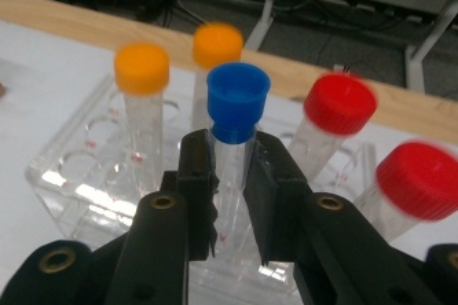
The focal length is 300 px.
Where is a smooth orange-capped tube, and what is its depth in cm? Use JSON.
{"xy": [142, 59], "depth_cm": 11.1}
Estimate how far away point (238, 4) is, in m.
1.775
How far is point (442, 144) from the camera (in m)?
0.266
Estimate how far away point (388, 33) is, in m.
1.661
